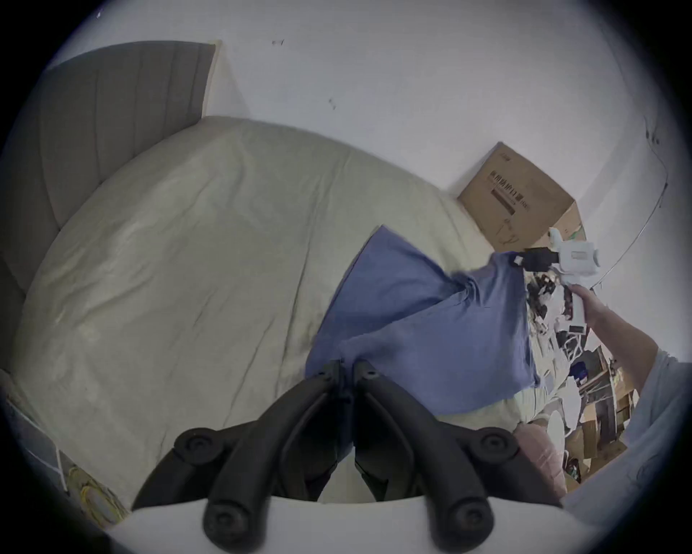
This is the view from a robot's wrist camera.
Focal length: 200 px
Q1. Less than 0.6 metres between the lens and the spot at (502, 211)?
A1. Nope.

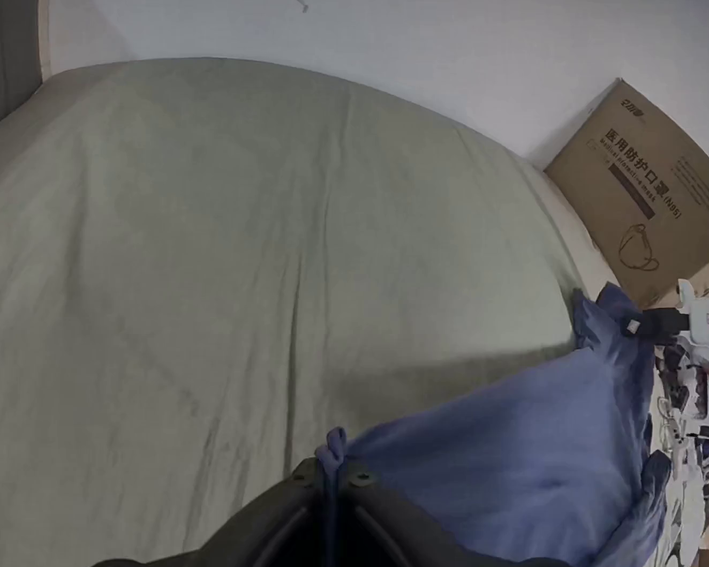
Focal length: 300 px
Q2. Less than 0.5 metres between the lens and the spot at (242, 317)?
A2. Yep.

